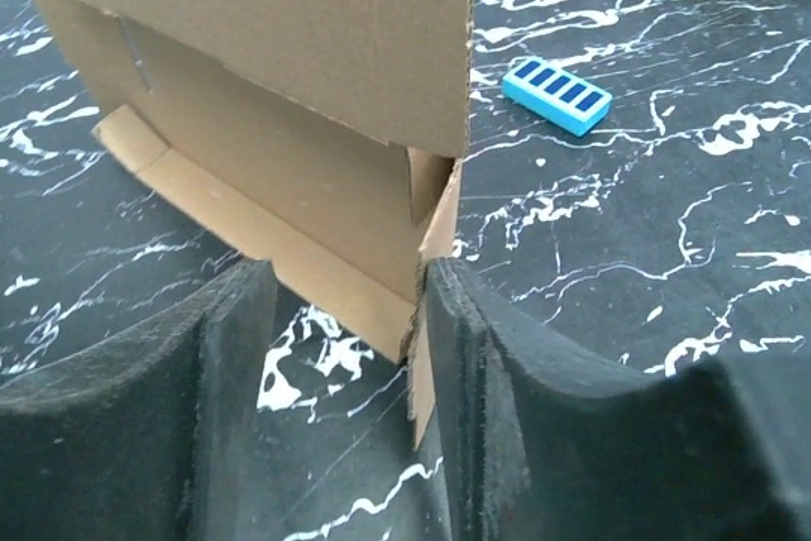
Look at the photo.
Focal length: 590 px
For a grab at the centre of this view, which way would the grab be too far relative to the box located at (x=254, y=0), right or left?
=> right
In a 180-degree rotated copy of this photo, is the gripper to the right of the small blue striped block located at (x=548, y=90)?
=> yes
